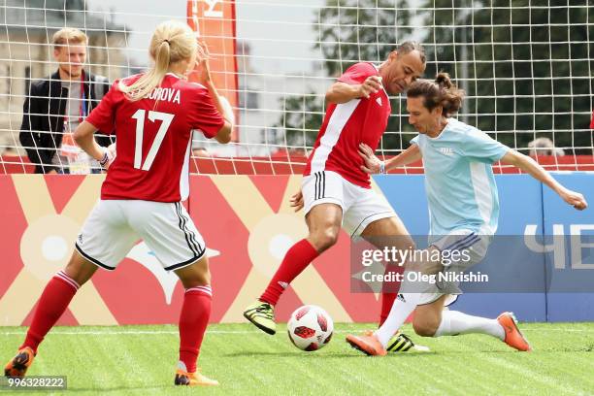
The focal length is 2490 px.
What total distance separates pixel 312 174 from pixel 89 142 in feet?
12.2

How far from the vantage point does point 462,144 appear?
16141 millimetres

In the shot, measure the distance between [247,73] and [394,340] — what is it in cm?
712

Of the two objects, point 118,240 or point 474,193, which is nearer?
point 118,240

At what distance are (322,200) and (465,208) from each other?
992mm

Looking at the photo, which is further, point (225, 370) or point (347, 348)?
point (347, 348)

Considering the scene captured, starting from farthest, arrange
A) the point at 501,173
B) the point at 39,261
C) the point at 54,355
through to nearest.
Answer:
the point at 501,173 > the point at 39,261 > the point at 54,355

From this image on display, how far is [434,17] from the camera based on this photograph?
89.5ft

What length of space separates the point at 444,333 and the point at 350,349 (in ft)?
2.33

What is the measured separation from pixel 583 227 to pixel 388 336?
549cm

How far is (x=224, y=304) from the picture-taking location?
2069cm

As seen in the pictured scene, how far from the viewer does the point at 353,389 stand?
1255 cm

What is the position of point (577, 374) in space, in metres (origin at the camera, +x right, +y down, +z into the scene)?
(1.58, 0.99, 13.95)

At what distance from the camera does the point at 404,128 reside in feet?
93.9

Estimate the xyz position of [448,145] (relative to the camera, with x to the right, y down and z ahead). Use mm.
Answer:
(990, -345, 16219)

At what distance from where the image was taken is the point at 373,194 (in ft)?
56.7

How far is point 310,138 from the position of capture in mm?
31000

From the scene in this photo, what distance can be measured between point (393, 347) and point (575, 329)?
3.64 m

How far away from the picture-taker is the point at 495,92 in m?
30.8

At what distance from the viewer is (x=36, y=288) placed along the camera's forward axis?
20187 millimetres

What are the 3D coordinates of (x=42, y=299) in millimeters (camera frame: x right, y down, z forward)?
(-1348, 537, 13164)

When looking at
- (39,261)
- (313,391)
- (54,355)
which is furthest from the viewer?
(39,261)

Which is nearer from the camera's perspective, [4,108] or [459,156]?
[459,156]
